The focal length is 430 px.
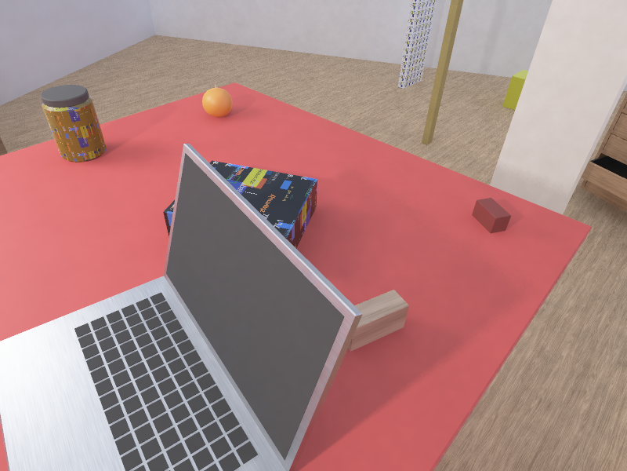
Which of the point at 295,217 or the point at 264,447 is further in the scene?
the point at 295,217

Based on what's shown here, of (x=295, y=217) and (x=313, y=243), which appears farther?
(x=313, y=243)

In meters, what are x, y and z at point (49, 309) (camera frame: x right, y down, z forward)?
(-0.352, 0.099, 0.577)

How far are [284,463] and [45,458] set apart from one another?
0.232 meters

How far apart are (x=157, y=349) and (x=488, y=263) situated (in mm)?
498

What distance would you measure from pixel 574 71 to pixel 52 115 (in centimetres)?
181.1

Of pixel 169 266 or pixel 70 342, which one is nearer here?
pixel 70 342

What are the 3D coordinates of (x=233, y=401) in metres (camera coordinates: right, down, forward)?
(-0.088, 0.181, 0.470)

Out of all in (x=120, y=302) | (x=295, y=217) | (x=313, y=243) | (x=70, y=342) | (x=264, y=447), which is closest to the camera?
(x=264, y=447)

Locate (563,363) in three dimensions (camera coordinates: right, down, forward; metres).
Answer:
(0.843, 0.431, 1.453)

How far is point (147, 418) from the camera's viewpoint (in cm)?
45.1

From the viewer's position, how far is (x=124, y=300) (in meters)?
0.578

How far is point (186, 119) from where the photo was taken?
1.046m

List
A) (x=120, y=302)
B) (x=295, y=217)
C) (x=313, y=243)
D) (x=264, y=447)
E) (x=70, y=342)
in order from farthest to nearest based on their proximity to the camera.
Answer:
(x=313, y=243) > (x=295, y=217) > (x=120, y=302) > (x=70, y=342) > (x=264, y=447)

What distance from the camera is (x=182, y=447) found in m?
0.429

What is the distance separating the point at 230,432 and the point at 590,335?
5.101ft

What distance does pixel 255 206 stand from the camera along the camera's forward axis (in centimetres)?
67.2

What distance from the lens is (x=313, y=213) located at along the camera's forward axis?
76.5cm

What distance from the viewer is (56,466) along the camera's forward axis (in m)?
0.413

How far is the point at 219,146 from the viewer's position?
94.6 centimetres

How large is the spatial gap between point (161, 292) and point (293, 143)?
500mm

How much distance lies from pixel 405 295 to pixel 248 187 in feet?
1.002

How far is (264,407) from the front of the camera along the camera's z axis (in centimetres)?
43.5
